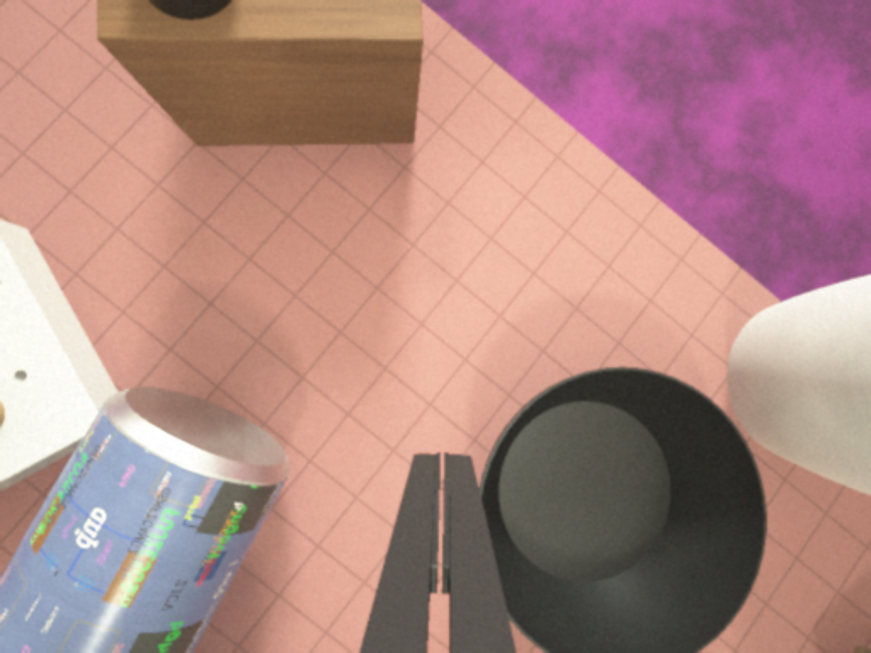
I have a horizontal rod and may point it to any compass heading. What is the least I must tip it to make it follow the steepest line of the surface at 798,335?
85 deg

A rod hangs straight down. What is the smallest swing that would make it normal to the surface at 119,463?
16 deg

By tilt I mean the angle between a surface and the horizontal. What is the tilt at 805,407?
86 deg

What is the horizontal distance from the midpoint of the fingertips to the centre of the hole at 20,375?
6.1 inches

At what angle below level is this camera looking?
84 deg

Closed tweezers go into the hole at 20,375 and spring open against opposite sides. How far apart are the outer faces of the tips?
0.2 inches

